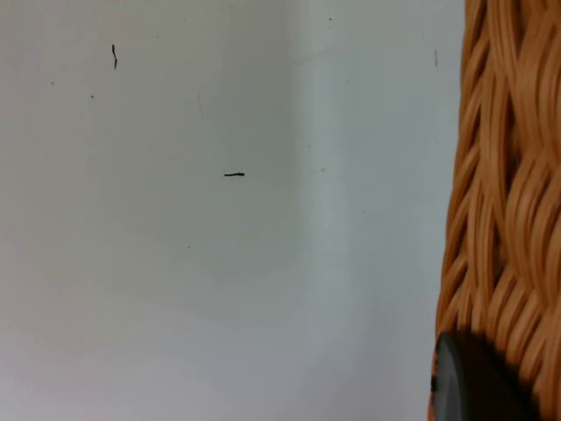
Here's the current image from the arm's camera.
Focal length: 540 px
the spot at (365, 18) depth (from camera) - 0.39 metres
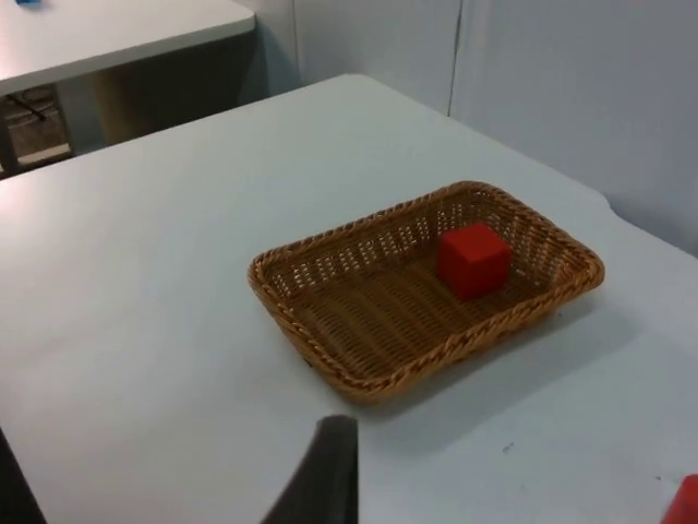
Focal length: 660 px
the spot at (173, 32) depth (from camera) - 1.20 metres
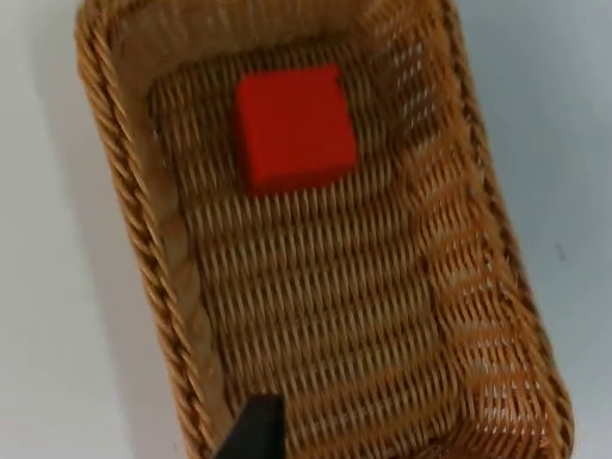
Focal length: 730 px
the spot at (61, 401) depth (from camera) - 0.38 metres
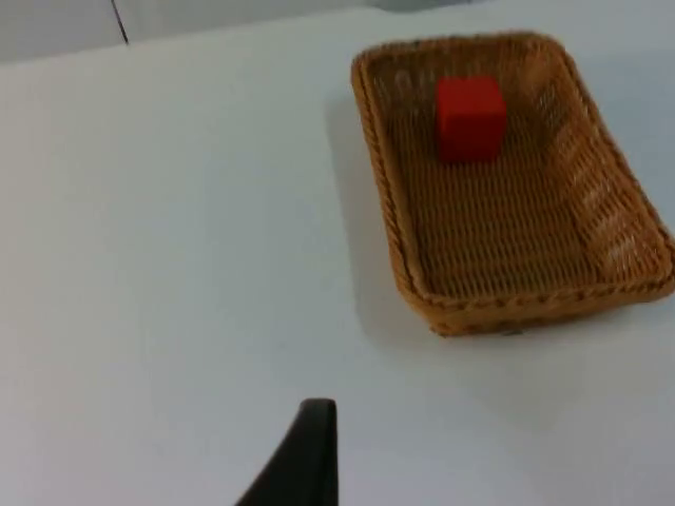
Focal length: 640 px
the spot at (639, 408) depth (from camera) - 0.43 metres
